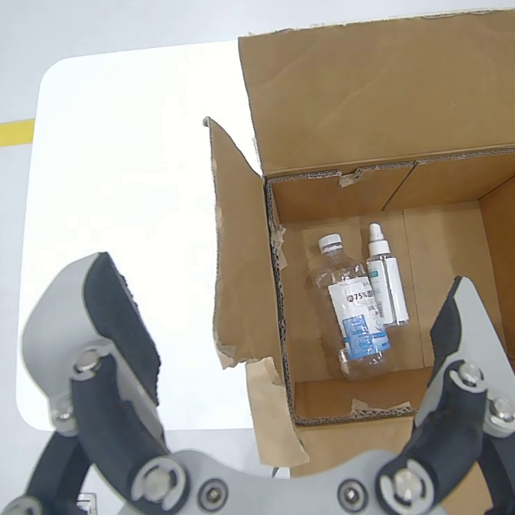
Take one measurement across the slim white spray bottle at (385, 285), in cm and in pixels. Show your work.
Physical size ≈ 13.8 cm
Edges: (373, 222), (394, 325)
Size in pixels = √((394 - 373)² + (325 - 222)²) = 105 px
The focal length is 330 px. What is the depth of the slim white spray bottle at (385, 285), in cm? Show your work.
Distance from the camera = focal length · physical size / size in pixels = 330 · 13.8 / 105 = 43.4 cm
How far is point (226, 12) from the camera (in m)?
1.219
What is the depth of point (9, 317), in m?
1.078
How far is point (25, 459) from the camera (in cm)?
100.8
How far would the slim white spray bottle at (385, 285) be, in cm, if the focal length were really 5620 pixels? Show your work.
Distance from the camera = focal length · physical size / size in pixels = 5620 · 13.8 / 105 = 738.6 cm
